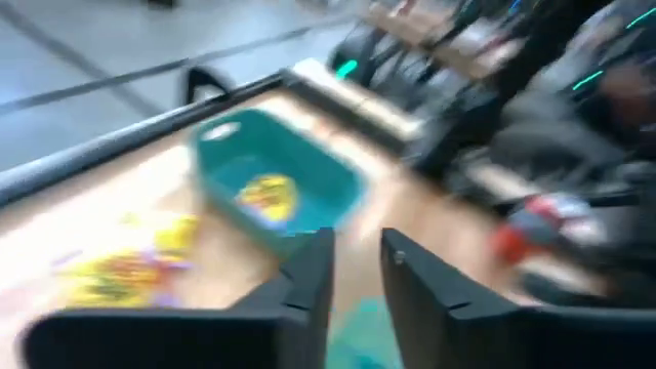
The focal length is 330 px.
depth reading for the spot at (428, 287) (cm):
6.8
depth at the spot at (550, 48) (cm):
45.2
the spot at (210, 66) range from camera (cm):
248.1
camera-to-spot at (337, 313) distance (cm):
37.4
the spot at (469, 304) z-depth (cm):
6.0
